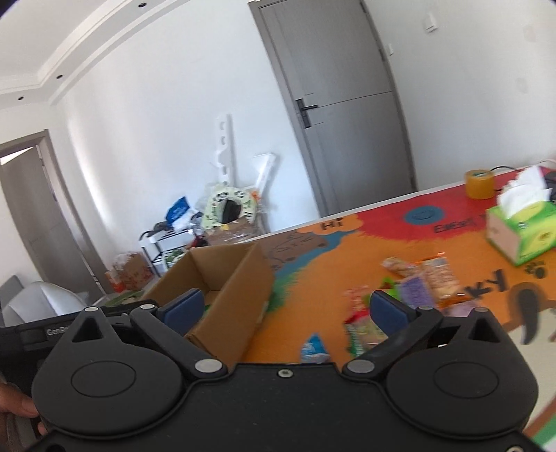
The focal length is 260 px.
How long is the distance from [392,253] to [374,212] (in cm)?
19.1

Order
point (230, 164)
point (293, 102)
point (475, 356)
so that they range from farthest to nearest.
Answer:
1. point (230, 164)
2. point (293, 102)
3. point (475, 356)

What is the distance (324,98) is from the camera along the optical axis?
1760 mm

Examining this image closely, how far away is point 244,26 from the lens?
1.537 metres

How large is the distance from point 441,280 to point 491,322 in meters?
0.274

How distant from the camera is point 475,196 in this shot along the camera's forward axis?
48.5 cm

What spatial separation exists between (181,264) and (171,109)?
1904 millimetres

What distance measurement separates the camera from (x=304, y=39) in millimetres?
1568

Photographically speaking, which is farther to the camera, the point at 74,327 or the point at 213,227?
the point at 213,227

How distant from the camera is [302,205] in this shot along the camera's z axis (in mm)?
2112

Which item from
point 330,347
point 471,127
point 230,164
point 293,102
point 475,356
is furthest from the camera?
point 230,164

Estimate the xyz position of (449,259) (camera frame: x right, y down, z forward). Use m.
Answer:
(0.265, 0.048, 0.359)

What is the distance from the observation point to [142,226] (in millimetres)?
2315

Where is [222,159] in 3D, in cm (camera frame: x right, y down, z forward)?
(-48.1, -53.9, 188.9)

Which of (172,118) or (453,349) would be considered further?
(172,118)

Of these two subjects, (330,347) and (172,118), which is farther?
(172,118)

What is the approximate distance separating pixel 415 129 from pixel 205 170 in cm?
166.4

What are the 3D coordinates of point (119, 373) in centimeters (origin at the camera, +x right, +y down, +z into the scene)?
(-4.0, 3.4, 4.6)

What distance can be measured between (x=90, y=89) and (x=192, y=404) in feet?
9.537

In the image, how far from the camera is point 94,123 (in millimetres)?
1877

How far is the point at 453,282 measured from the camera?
11.28 inches

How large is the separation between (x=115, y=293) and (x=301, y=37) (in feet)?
10.204

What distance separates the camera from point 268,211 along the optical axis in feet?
7.061
